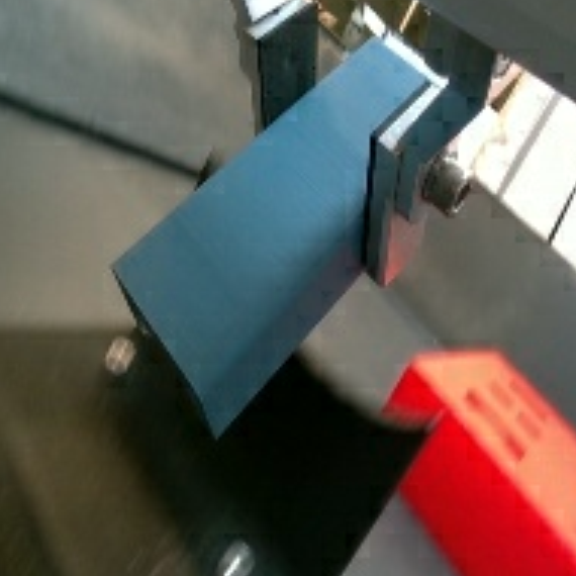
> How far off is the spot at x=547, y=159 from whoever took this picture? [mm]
I'd estimate 591 mm.
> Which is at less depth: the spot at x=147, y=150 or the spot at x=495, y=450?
The spot at x=495, y=450 is in front.
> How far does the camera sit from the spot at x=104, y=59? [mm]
It's 358 mm away.
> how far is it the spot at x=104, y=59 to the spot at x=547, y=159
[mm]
About 526 mm, straight-line.
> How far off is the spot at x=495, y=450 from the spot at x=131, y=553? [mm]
About 189 mm.
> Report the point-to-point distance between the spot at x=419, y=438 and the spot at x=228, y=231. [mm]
roughly 74 mm
